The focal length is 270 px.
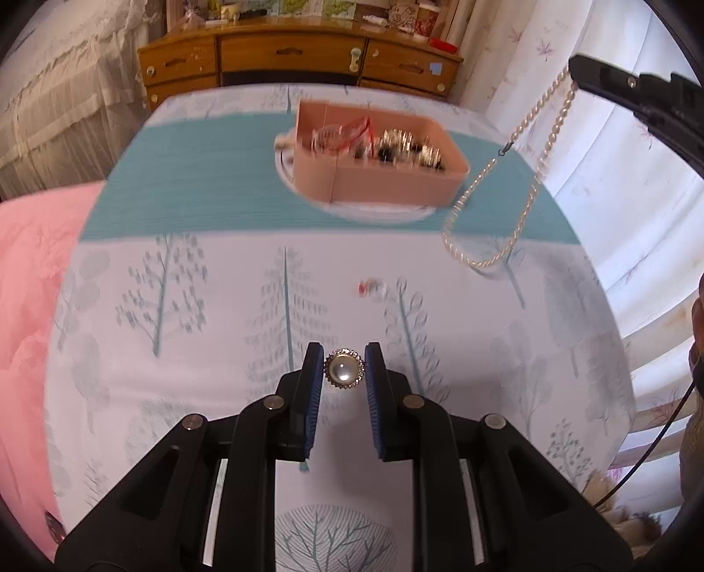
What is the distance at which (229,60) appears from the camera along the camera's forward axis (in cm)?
64.1

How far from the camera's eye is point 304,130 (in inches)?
11.51

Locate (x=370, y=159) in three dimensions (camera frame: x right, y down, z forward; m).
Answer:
(0.028, -0.129, 0.279)

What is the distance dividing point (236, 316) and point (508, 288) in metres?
0.24

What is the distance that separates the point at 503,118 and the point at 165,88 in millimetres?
1157

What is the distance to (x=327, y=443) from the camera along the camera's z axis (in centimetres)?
14.5

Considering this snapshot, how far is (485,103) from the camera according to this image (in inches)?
24.31

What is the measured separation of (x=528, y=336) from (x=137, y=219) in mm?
392

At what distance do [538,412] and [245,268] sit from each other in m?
0.28

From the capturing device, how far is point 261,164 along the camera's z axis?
26.3 centimetres

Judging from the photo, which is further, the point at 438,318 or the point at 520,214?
the point at 520,214

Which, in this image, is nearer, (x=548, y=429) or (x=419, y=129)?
(x=548, y=429)

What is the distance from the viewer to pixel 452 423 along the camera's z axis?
0.222ft

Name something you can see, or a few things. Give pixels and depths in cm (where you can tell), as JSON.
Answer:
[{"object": "pink blanket", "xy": [31, 308]}, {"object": "pink jewelry box", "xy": [374, 185], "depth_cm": 23.2}, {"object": "pearl necklace", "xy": [526, 210]}, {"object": "tree-print bedsheet", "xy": [175, 308], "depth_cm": 17.2}, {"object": "pearl ring", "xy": [344, 368]}]

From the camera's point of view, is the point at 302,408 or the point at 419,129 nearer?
the point at 302,408

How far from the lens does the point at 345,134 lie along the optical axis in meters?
0.29

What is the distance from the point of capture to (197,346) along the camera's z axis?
16.2cm

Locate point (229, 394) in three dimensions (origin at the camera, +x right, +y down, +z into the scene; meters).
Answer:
(-0.074, 0.076, 0.151)
